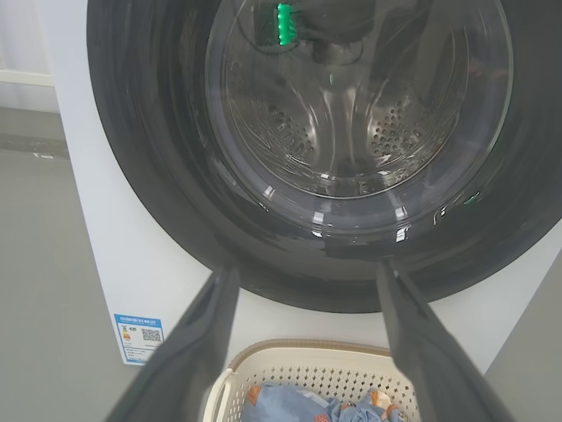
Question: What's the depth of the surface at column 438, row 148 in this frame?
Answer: 37.7 centimetres

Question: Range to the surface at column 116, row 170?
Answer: 39.9 centimetres

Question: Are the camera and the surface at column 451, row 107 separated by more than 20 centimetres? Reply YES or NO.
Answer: YES

